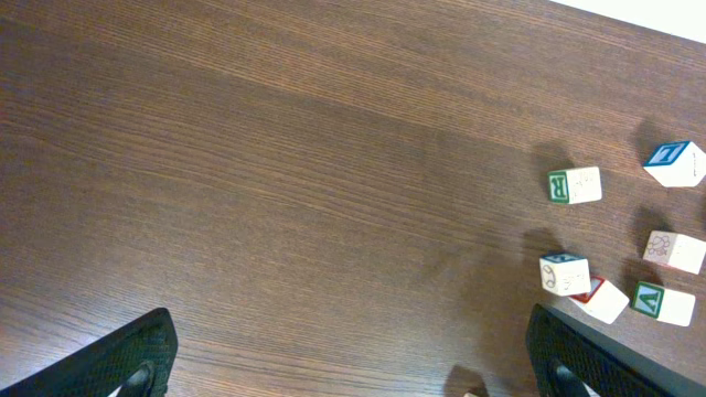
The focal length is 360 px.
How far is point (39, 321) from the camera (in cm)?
32.4
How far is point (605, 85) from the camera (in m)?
0.353
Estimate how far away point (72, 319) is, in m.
0.325
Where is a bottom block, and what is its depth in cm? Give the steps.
Pixel: (665, 303)
Endpoints: (658, 320), (667, 288)
Apparent size = sqrt((667 - 658)^2 + (320 - 288)^2) = 33 px
Real size: about 3.1 cm
Distance = focal length * real size / apparent size = 360 * 3.1 / 33 = 33.8 cm
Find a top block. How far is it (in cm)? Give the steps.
Pixel: (675, 164)
Endpoints: (674, 142), (674, 186)
Apparent size = 186 - 142 = 44 px
Real size: about 4.2 cm
Distance = focal length * real size / apparent size = 360 * 4.2 / 44 = 34.4 cm
